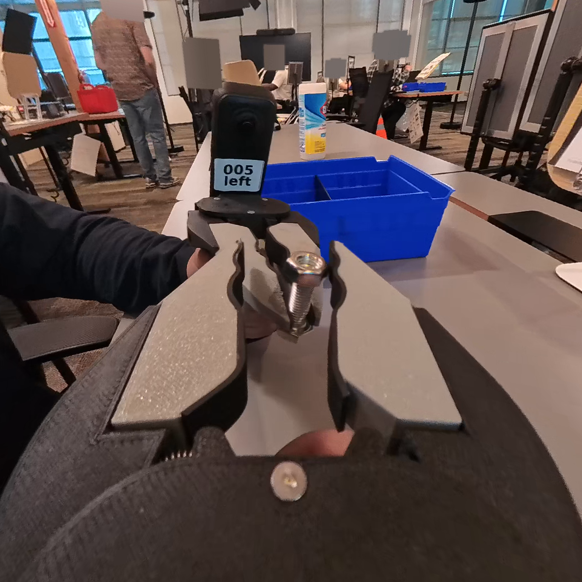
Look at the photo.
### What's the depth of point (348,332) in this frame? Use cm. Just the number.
8.5

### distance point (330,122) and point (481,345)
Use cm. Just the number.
167.8

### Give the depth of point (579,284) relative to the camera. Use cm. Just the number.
36.9

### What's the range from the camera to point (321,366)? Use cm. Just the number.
29.4

